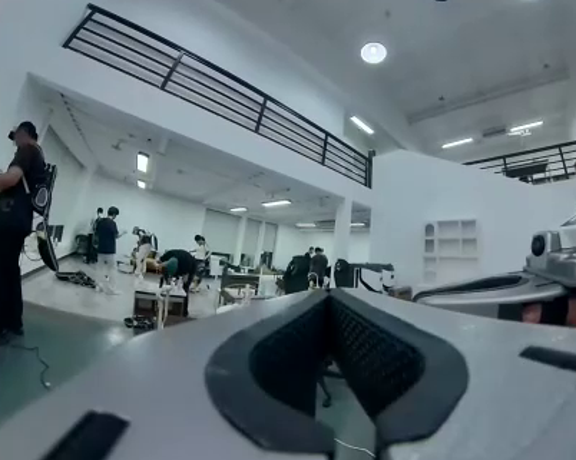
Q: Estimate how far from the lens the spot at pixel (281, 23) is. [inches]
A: 127.6 inches
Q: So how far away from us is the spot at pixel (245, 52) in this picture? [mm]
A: 3163 millimeters
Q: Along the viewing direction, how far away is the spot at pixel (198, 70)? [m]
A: 2.656 meters
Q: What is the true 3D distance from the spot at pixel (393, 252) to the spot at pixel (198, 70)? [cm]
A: 490.0 centimeters
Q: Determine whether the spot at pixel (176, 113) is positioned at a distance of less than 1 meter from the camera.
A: No
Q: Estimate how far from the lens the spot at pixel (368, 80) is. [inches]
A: 193.8 inches
